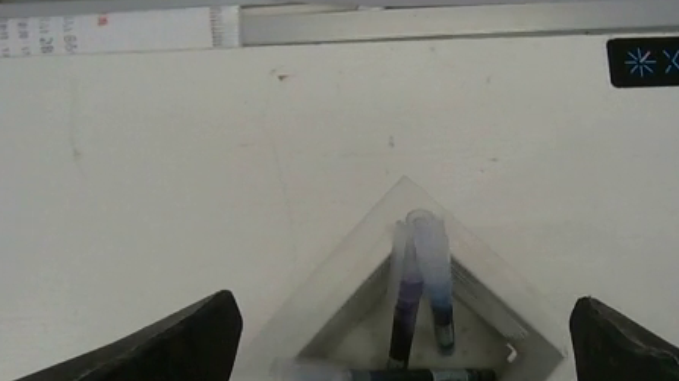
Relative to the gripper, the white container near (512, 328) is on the right.
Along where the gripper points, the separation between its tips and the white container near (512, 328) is 0.042 meters.
